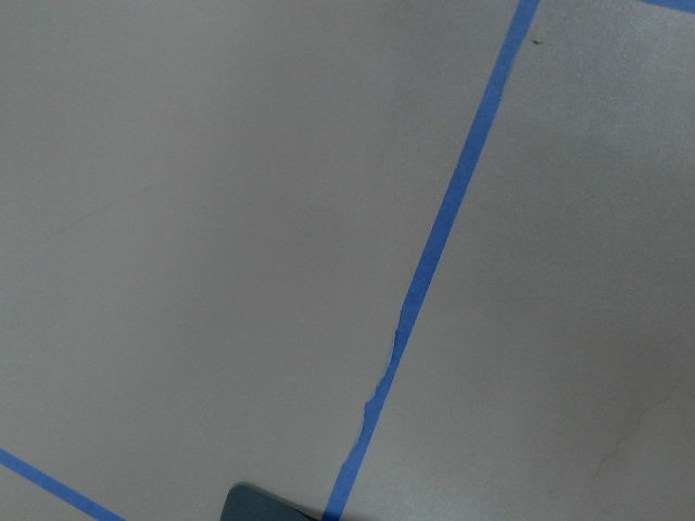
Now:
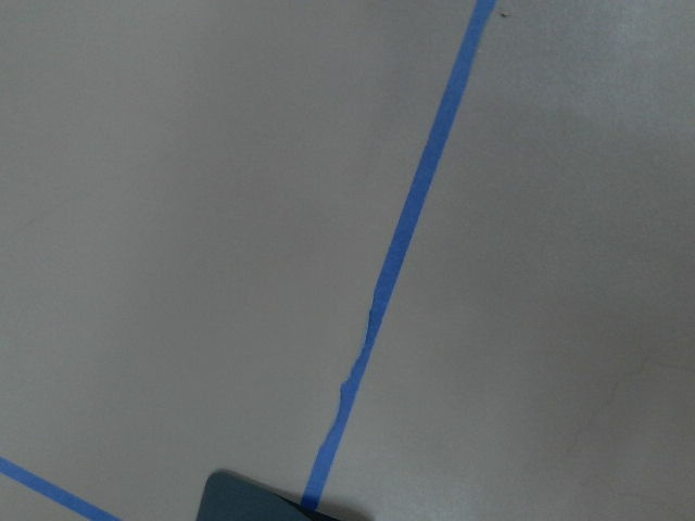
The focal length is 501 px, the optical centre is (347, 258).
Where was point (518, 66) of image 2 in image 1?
[549, 93]
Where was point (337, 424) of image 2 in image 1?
[359, 442]
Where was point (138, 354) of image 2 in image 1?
[163, 365]
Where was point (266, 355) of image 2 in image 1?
[291, 371]
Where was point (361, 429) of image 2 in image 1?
[383, 447]
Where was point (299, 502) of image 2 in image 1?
[319, 518]
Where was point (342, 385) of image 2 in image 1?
[366, 404]
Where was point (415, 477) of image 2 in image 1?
[437, 497]
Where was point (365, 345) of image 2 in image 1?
[390, 364]
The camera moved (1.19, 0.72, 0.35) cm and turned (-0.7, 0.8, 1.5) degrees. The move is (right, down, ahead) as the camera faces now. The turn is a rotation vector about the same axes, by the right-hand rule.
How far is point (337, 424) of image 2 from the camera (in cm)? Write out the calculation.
In image 1: (359, 442)
Lens distortion: small
With the camera's turn undone = (359, 442) rotated by (0.7, -0.8, -1.5) degrees = (357, 435)
Shift in x = 357 - 337 = 20 px
Pixels from centre = 357 - 347 = 10 px
Depth = (focal length * move right - pixels from centre * move ahead) / shift = (501 * 1.19 - 10 * 0.35) / 20 = (596.19 - 3.5) / 20 = 592.69 / 20 = 29.6 cm
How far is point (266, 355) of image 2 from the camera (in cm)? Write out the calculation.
In image 1: (291, 371)
Lens distortion: small
With the camera's turn undone = (291, 371) rotated by (0.7, -0.8, -1.5) degrees = (287, 366)
Shift in x = 287 - 266 = 21 px
Pixels from centre = 287 - 347 = -60 px
Depth = (focal length * move right - pixels from centre * move ahead) / shift = (501 * 1.19 - (-60) * 0.35) / 21 = (596.19 - (-21)) / 21 = 617.19 / 21 = 29.4 cm
